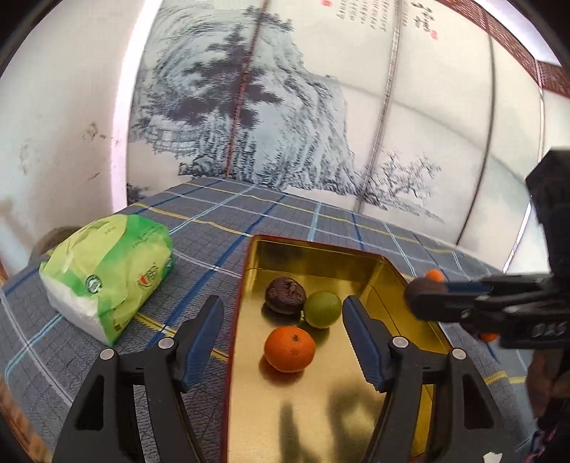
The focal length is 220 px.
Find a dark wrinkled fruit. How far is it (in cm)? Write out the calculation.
Position in the image: (285, 296)
Endpoints: (278, 313), (292, 279)
Size in the image = √((292 - 278)² + (313 - 279)²) = 37 px
True size ≈ 3.5 cm
Depth = focal length · true size / size in the image = 220 · 3.5 / 37 = 20.8 cm
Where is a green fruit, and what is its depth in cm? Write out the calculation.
Position in the image: (323, 306)
Endpoints: (317, 328), (327, 291)
Size in the image = √((327 - 317)² + (328 - 291)²) = 38 px
True size ≈ 3.5 cm
Depth = focal length · true size / size in the image = 220 · 3.5 / 38 = 20.3 cm
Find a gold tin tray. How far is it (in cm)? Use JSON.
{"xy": [319, 414], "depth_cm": 12.1}
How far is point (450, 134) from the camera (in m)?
0.576
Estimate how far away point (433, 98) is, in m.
0.540
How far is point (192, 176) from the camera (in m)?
0.752
